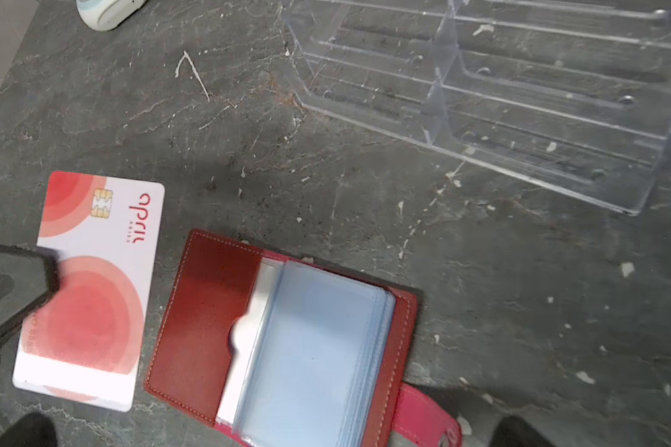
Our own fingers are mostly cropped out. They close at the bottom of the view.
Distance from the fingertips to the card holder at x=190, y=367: 20.5 centimetres.
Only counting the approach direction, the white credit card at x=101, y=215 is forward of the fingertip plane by 9.9 centimetres.
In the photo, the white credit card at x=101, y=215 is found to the left of the gripper.
